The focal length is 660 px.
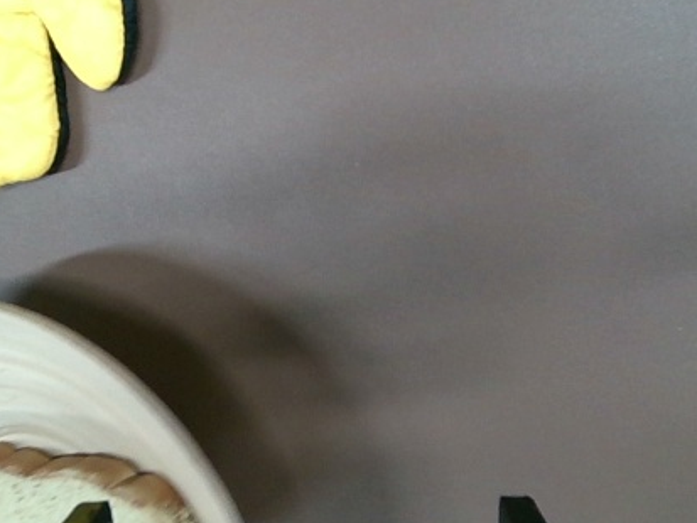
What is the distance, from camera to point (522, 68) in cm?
27.5

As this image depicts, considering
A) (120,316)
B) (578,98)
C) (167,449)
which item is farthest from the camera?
(120,316)

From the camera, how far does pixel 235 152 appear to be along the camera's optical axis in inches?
12.87

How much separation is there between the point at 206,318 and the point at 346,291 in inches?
3.33

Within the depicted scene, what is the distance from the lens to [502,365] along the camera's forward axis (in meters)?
0.314

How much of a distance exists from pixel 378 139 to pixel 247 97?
6.9cm

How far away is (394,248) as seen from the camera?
31.4 cm

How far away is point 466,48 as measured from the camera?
0.919 feet

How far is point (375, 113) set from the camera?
0.985 feet

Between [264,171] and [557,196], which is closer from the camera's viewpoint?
[557,196]

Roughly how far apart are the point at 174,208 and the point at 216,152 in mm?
41

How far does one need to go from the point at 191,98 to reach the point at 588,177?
192 mm

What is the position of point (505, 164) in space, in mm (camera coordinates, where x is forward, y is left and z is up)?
(288, -69, 43)

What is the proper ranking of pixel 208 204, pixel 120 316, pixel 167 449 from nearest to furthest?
pixel 167 449
pixel 208 204
pixel 120 316

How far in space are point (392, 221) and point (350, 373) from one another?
8.5cm

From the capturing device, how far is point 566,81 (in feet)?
0.890

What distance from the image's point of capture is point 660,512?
30.9 cm

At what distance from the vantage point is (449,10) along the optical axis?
27.8cm

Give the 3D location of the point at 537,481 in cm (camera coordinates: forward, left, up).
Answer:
(32.5, -9.5, -11.1)

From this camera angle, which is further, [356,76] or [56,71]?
[56,71]

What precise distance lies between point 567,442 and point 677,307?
3.29 inches

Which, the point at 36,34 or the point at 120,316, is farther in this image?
the point at 120,316

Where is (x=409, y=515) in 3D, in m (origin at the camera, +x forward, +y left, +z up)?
(0.354, -0.033, -0.139)
